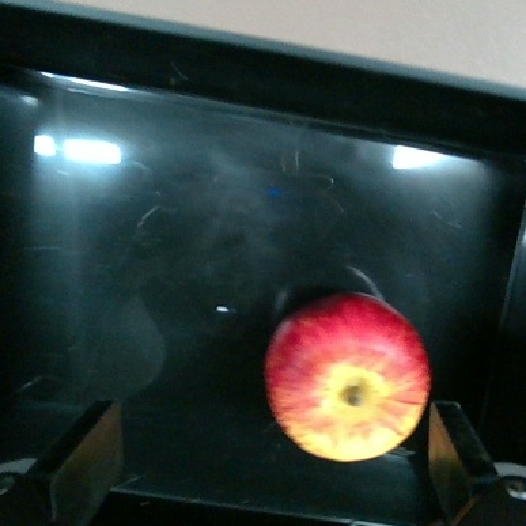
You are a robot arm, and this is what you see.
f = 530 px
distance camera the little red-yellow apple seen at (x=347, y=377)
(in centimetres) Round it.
About 22 centimetres.
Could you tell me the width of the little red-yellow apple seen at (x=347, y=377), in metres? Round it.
roughly 0.07 metres
